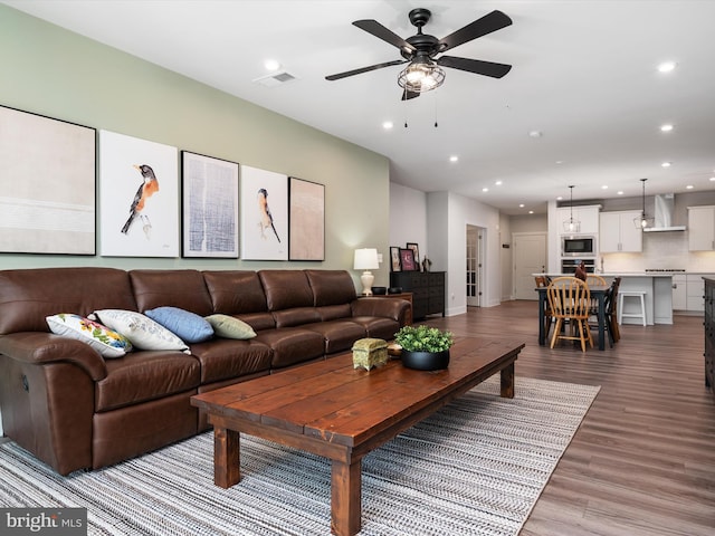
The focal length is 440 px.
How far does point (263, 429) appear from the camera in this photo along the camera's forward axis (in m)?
1.78

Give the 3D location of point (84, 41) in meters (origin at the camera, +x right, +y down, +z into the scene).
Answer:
(-1.98, -1.64, 3.17)

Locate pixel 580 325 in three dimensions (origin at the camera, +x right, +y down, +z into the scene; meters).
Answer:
(2.74, 0.71, 5.37)

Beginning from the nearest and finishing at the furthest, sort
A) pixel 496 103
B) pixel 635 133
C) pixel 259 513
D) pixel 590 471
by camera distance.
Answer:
pixel 259 513 < pixel 590 471 < pixel 496 103 < pixel 635 133

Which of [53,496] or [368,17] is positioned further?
[368,17]

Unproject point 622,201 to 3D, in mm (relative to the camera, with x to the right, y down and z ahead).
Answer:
(6262, -1569, 10289)

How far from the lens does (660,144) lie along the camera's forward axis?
5840 mm

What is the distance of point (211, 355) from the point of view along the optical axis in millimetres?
2676

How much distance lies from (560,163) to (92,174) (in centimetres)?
642

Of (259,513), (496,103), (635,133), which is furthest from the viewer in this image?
(635,133)

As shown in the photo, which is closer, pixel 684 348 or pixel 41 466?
pixel 41 466

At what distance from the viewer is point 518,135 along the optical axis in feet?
18.0

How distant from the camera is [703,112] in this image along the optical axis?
4637 mm

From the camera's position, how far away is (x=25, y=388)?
218 cm

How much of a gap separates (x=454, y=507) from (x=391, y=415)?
0.51 meters

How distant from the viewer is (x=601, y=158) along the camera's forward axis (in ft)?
21.6

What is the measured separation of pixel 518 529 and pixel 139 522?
4.86 ft

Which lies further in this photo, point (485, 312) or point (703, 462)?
point (485, 312)

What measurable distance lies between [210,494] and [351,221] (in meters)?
4.29

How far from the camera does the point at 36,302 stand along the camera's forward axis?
2.52 meters

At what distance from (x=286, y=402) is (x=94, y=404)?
3.26 ft

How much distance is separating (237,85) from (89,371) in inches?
115

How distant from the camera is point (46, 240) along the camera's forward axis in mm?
2930
